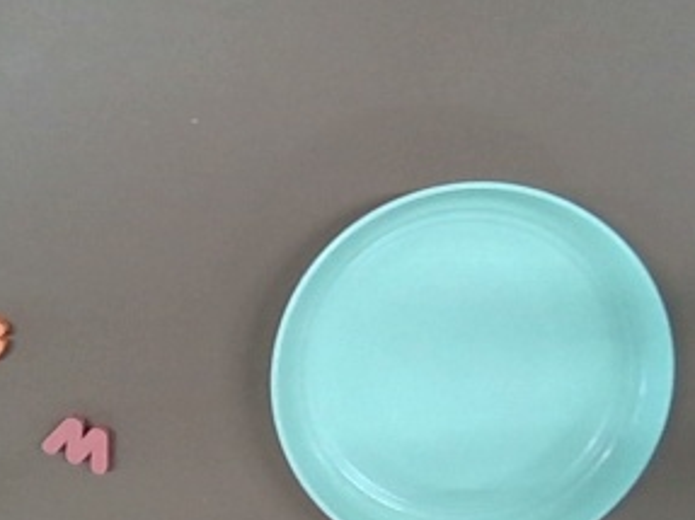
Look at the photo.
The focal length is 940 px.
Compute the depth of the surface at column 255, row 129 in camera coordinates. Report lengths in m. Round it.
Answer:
roughly 0.47 m
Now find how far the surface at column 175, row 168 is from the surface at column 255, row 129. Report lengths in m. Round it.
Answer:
roughly 0.04 m
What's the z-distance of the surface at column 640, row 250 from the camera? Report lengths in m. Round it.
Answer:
roughly 0.48 m
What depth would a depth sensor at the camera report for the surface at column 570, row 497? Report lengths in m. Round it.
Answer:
roughly 0.49 m
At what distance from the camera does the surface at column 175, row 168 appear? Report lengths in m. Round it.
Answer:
roughly 0.47 m
